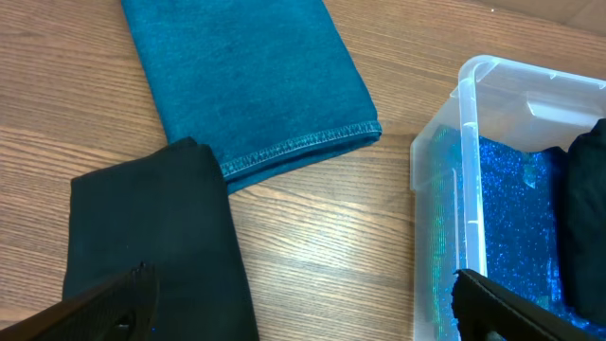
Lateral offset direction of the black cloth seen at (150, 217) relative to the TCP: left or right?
Left.
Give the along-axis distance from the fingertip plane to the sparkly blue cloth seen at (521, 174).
218 millimetres.
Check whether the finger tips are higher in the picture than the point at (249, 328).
Yes.
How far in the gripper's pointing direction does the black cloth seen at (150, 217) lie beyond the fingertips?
146 millimetres.
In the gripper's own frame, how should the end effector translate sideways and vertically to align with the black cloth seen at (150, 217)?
Left 131 millimetres, down 78 millimetres.
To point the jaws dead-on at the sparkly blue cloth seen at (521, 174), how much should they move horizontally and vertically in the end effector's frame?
Right 230 millimetres, down 73 millimetres.
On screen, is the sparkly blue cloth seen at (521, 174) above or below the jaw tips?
Above.
